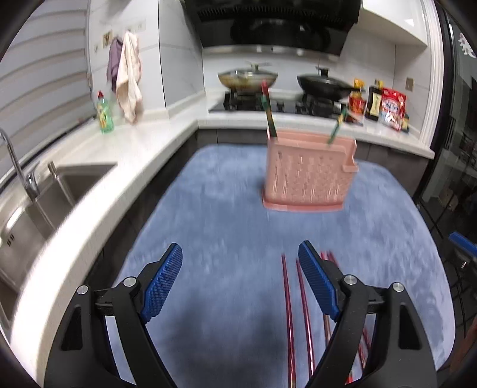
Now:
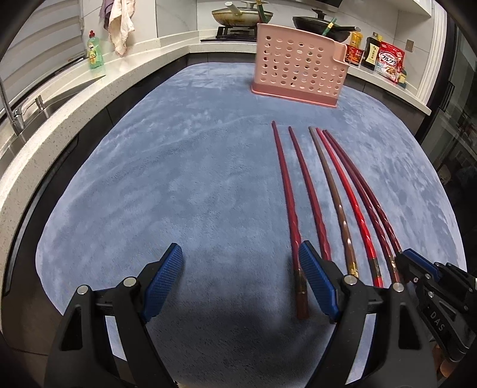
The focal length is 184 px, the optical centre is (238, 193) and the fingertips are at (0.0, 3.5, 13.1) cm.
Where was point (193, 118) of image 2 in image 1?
[212, 251]
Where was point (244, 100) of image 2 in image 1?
[256, 220]
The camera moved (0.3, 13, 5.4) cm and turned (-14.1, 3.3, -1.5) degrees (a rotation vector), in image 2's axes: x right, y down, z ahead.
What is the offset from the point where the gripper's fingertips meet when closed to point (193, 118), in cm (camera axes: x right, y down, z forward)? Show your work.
Match in image 1: (212, 251)
Lens distortion: too large to triangulate
Depth by eye ≈ 24.7 cm
Right of the camera ≈ -6.6 cm
Down from the camera ≈ -10.9 cm
From the fingertips = (right, down, depth) − fingertips = (-6.6, -10.9, 24.7) − (0.0, 3.5, 13.1) = (-6.6, -14.4, 11.6) cm
Is that point where the fingertips would close? no
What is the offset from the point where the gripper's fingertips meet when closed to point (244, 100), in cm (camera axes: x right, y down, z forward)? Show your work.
Match in image 1: (256, 220)
Lens distortion: too large to triangulate
Depth by eye ≈ 29.3 cm
Right of the camera ≈ 1.0 cm
Down from the camera ≈ -16.4 cm
From the fingertips = (right, down, depth) − fingertips = (1.0, -16.4, 29.3) − (0.0, 3.5, 13.1) = (1.0, -19.9, 16.2) cm
Is that point where the fingertips would close? no
